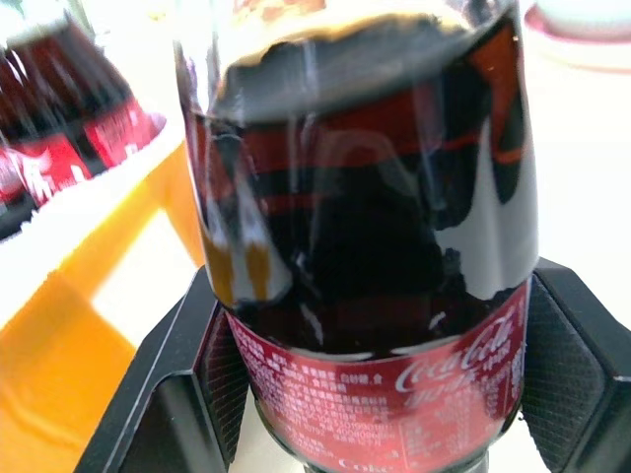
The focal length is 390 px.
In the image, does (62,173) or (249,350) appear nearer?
(249,350)

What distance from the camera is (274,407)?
0.063 metres

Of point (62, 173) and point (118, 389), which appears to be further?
point (62, 173)

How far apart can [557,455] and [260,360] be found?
1.96 inches

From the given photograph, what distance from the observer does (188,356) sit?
5.8 centimetres

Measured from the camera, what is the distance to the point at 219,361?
0.063 metres

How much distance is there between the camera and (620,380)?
0.170 feet

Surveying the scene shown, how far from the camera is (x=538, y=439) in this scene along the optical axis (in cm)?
6.6

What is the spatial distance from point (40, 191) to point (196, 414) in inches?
4.65

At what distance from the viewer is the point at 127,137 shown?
14.3 cm

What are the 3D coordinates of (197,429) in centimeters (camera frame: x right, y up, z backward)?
(-1.8, -3.0, -6.0)

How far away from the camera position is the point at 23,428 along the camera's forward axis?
8.7cm

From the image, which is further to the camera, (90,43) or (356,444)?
(90,43)

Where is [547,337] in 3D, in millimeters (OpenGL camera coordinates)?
(39, -17, -64)

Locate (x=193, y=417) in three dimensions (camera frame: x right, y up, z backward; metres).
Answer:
(-0.018, -0.028, -0.059)

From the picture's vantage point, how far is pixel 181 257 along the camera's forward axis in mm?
137

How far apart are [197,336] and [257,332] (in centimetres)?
1.1

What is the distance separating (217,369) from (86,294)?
60 mm

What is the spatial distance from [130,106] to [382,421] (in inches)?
5.54

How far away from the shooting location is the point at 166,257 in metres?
0.130
